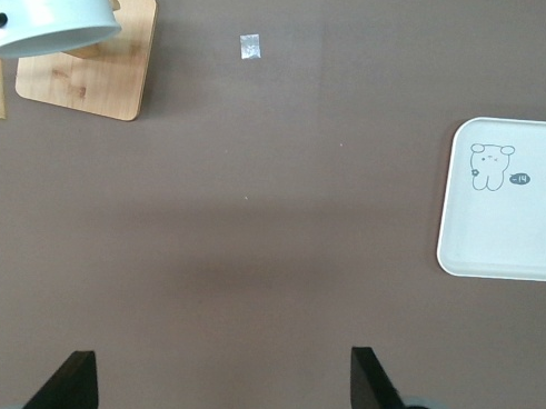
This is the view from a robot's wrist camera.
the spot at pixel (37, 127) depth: 55.8 centimeters
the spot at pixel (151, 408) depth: 64.6 centimeters
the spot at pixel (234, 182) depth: 58.3 centimeters
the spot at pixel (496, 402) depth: 66.6 centimeters
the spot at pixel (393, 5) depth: 54.7 centimeters
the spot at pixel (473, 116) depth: 57.9 centimeters
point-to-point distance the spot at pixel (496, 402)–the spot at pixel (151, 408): 52.0 centimeters
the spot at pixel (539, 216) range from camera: 61.0 centimeters
